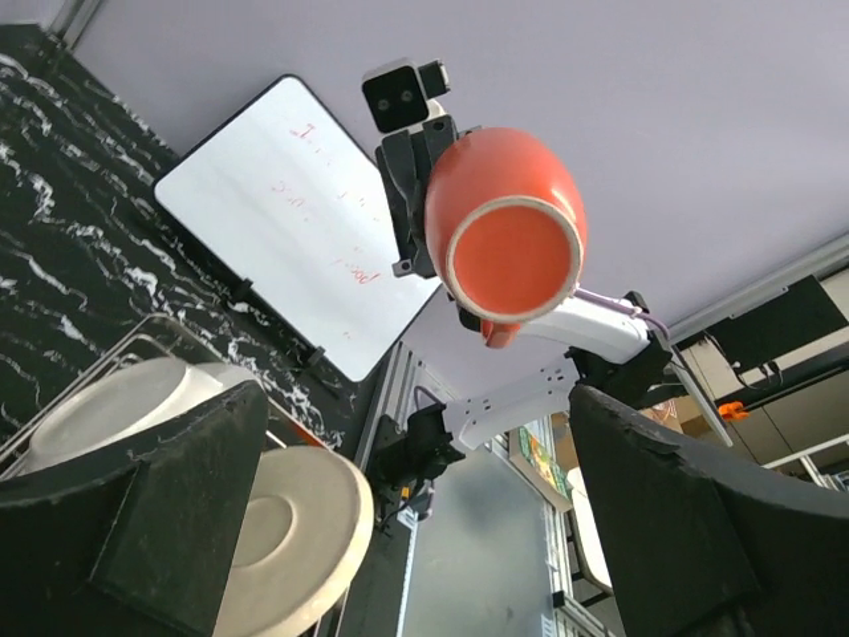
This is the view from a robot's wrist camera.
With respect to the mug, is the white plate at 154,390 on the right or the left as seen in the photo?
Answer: left
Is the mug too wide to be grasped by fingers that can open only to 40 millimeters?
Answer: yes
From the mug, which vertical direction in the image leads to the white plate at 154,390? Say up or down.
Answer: down
